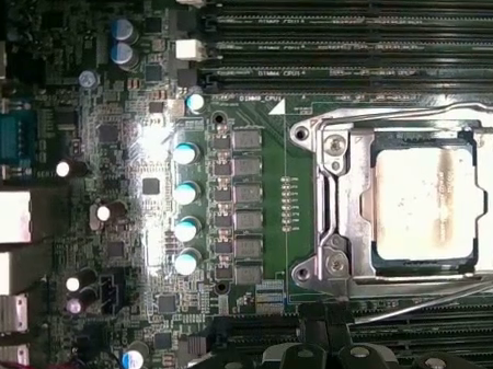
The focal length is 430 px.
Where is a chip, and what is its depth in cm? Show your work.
Location: (421, 206)
Edges: (428, 147), (428, 261)
Span in the image = 261 − 147 = 114 px
Physical span ≈ 4.5 cm
Distance = focal length × physical span / span in the image = 430 × 4.5 / 114 = 17.0 cm
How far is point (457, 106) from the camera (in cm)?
17.6
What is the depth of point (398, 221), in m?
0.169
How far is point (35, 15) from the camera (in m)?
0.168
